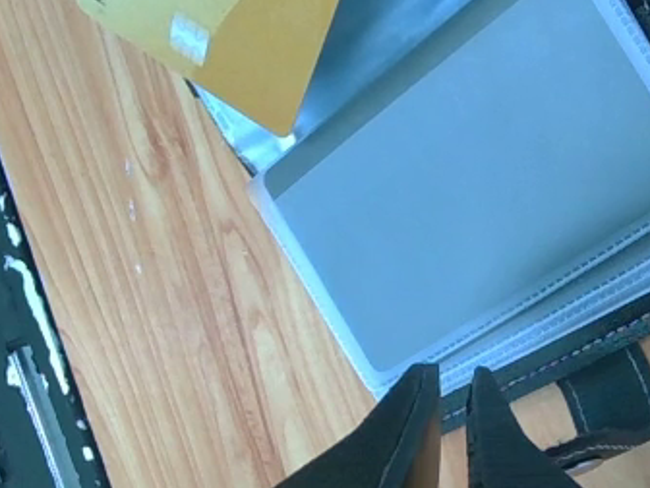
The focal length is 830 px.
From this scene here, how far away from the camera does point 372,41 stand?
0.181 metres

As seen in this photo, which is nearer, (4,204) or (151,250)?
(151,250)

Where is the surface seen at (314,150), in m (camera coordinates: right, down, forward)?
(-0.001, -0.021, 0.190)

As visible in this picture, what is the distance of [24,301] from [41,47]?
78 millimetres

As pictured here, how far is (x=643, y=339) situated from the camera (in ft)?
0.561

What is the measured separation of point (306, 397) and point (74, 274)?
0.082 meters

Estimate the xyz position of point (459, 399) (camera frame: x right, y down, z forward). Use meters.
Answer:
(0.031, 0.036, 0.190)

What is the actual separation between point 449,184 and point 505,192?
0.012 metres

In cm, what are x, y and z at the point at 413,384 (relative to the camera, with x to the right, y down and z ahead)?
(1.4, 2.2, 13.3)

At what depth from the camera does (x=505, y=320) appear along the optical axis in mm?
174

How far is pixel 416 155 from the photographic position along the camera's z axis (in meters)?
0.176

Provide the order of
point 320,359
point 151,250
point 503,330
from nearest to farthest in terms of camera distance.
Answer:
point 503,330 < point 320,359 < point 151,250

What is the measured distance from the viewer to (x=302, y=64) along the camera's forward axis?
0.171 metres

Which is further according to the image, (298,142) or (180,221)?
(180,221)

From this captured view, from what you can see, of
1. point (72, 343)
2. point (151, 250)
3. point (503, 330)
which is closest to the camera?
point (503, 330)

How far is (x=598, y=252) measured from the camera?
0.159 meters

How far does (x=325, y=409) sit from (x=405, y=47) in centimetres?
9.7

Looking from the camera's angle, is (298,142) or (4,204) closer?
(298,142)

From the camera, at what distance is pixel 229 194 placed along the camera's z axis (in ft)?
0.729

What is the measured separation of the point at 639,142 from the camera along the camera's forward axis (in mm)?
149

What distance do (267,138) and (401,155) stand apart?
36 millimetres

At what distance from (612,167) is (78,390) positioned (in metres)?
0.185

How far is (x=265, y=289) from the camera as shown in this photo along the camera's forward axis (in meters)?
0.223
